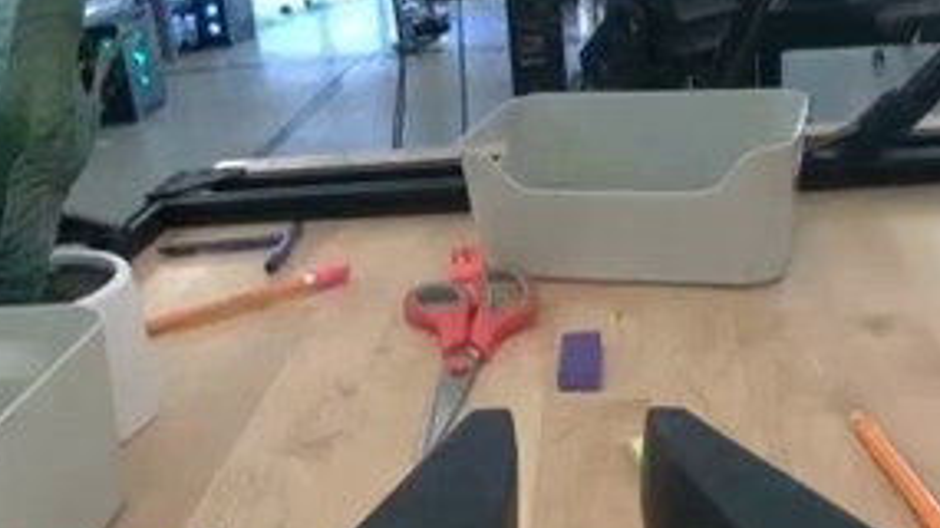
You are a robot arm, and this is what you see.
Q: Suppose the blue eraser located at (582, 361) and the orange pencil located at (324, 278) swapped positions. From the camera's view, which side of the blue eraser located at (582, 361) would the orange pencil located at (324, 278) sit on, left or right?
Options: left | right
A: right
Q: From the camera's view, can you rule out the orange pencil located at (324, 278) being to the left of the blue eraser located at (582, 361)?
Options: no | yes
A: no
